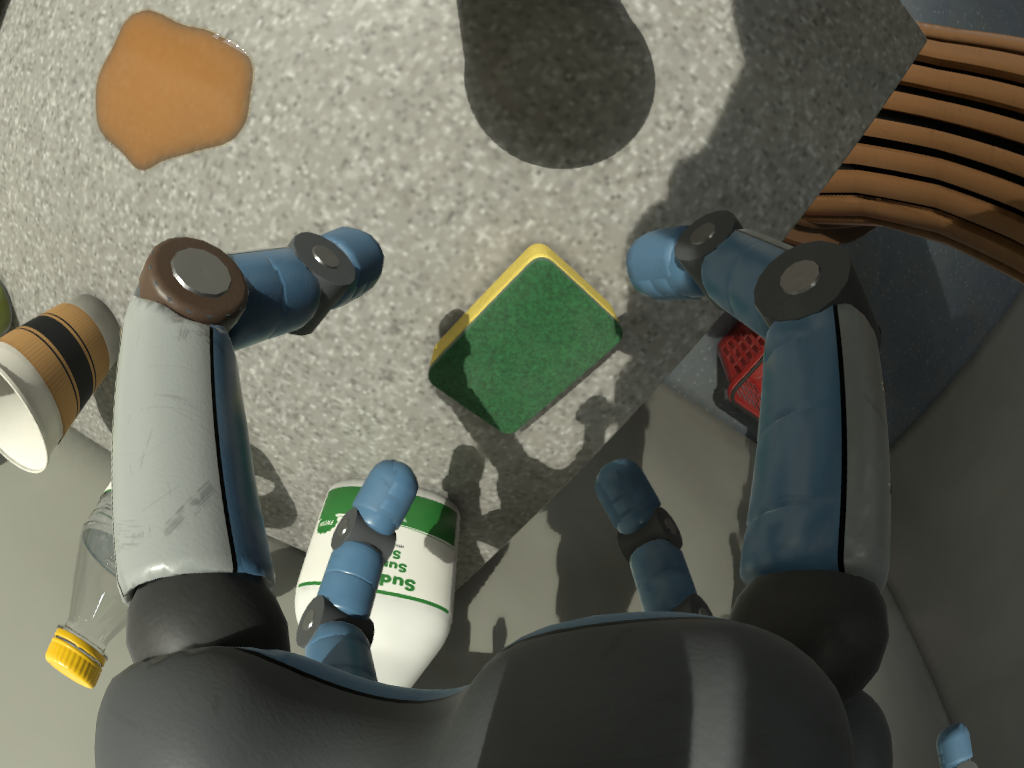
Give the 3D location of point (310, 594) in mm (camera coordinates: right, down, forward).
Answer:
(-124, 130, 261)

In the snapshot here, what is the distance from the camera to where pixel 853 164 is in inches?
25.45

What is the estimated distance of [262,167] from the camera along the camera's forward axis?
22.3 centimetres

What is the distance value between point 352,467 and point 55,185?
0.311 metres

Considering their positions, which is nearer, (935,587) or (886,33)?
(886,33)

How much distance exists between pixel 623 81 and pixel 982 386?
211.4 cm

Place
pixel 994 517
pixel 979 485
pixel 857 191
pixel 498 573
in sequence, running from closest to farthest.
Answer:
pixel 498 573 → pixel 857 191 → pixel 994 517 → pixel 979 485

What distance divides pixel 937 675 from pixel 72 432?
2210 millimetres

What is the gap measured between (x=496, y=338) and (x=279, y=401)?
16.8 centimetres

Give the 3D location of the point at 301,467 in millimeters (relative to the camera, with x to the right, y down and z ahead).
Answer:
(-162, 64, 344)

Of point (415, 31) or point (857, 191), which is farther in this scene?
point (857, 191)

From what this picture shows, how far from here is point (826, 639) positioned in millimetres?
41

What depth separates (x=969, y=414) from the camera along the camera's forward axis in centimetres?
130.3

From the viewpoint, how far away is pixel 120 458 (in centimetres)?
5.1

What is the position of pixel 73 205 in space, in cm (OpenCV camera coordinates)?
(-29.9, -12.2, 21.8)

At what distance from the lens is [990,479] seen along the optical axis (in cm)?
112.8

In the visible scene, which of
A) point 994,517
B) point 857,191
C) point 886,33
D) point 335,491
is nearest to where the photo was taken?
point 886,33

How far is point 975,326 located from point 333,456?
220.1 cm

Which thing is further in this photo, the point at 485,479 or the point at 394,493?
the point at 485,479

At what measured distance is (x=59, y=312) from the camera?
22.1cm

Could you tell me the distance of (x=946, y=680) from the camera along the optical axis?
0.942 meters

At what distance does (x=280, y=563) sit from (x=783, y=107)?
1.671 feet

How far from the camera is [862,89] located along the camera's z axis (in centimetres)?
19.4
